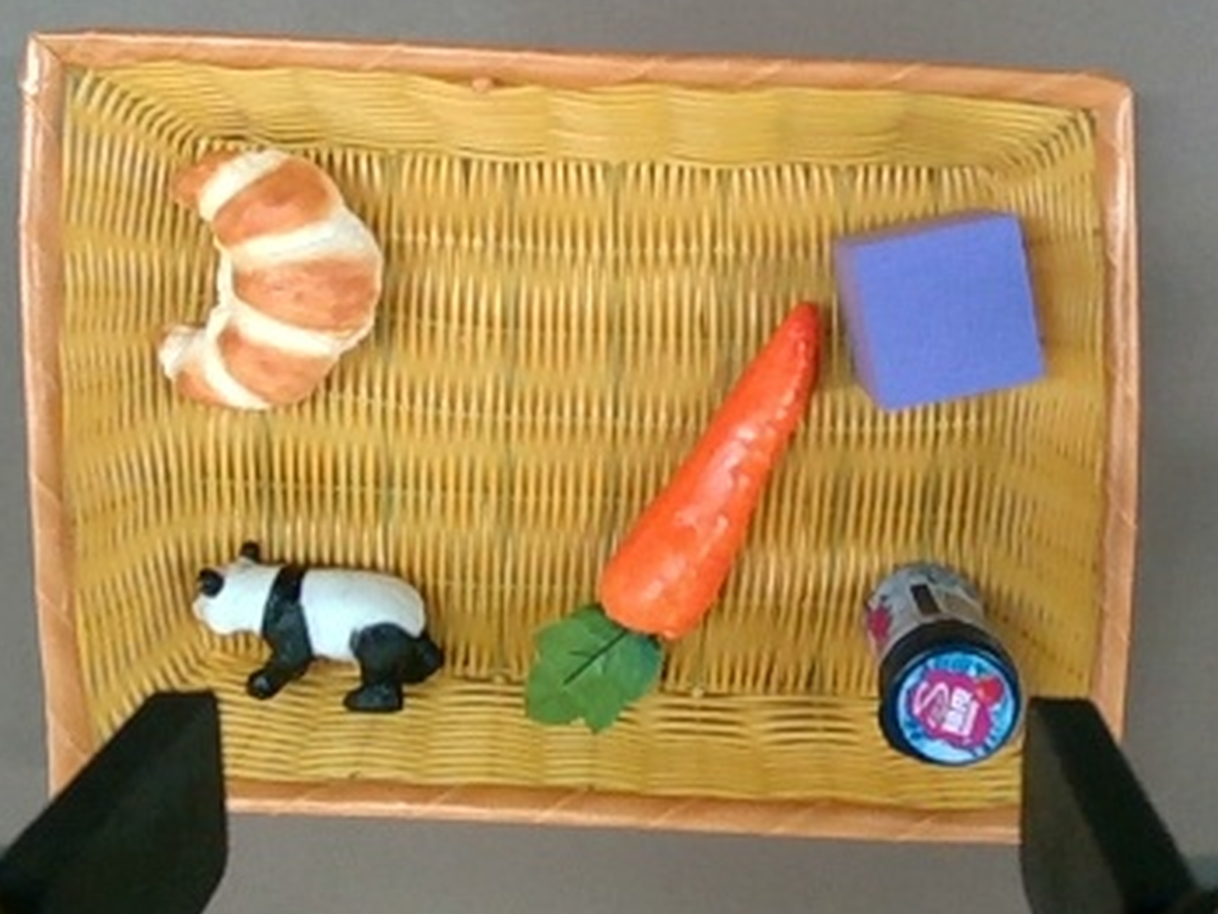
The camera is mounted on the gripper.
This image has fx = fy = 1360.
- Would the basket near x=600, y=229 turn out too wide for fingers spreading to 20 cm? Yes or no?
= yes
- In the photo, is the croissant right or left of the basket near x=600, y=229?
= left
